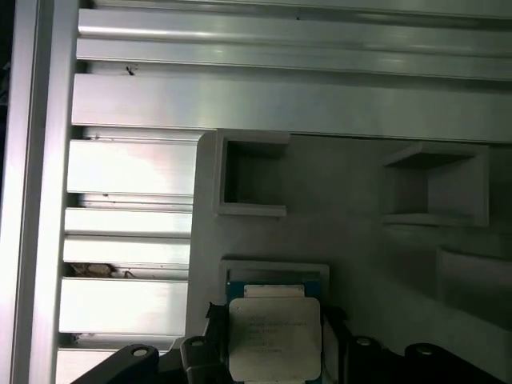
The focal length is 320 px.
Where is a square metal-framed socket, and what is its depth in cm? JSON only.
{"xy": [248, 156], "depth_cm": 17.7}
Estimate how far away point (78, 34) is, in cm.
18.8
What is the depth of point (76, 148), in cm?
18.4
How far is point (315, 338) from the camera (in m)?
0.144
